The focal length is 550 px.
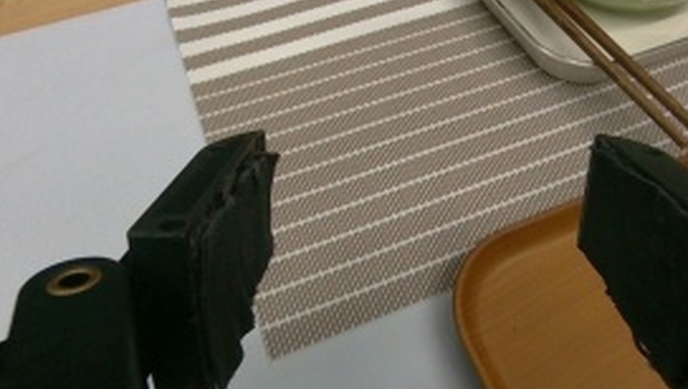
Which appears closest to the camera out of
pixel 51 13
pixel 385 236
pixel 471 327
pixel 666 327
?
pixel 666 327

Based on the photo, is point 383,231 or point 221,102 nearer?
point 383,231

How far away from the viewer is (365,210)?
0.226m

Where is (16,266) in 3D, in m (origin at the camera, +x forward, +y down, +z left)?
(0.225, 0.028, 0.129)

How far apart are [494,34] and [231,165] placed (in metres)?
0.230

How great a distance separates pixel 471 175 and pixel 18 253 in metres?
0.188

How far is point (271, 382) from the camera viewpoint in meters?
0.191

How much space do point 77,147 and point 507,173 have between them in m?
0.196

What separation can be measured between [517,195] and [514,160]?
0.060 ft

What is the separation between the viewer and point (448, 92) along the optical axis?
261 millimetres

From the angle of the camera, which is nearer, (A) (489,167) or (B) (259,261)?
(B) (259,261)

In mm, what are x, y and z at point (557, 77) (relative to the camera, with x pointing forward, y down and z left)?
(257, -57, -104)

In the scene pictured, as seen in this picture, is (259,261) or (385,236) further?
(385,236)

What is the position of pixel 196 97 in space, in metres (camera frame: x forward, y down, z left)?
(0.272, -0.049, 0.073)

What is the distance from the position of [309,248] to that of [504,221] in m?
0.078

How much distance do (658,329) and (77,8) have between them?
0.385 m

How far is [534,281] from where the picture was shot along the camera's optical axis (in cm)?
19.9

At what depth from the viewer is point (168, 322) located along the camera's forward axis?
76mm

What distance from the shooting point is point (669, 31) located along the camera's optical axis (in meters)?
0.269

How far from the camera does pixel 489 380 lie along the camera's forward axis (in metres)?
0.172

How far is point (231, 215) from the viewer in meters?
0.084

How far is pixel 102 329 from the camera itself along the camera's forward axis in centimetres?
6.3

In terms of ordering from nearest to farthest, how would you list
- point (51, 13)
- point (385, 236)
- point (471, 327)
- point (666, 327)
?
point (666, 327) → point (471, 327) → point (385, 236) → point (51, 13)
